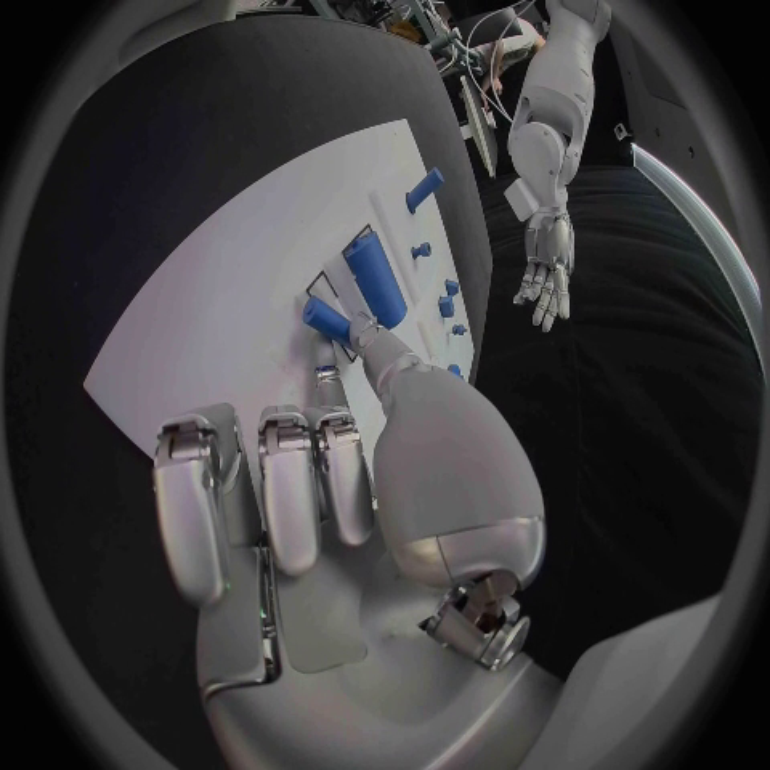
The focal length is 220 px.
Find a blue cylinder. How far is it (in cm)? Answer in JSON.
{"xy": [368, 260], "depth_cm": 14.1}
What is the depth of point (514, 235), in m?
1.208
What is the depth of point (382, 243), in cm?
19.1
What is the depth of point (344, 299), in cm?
15.8
